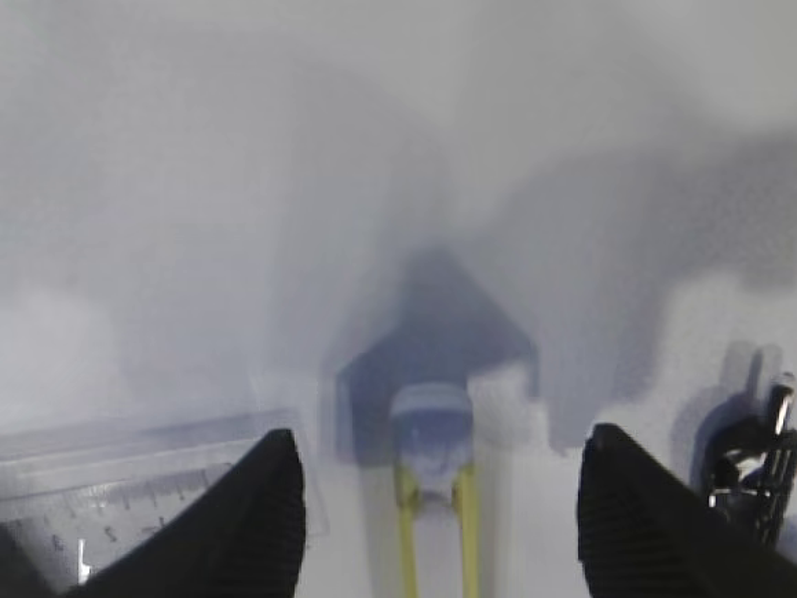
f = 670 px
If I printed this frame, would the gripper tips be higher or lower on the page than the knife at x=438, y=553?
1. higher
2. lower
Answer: 1
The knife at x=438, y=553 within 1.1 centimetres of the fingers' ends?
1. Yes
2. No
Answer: 2
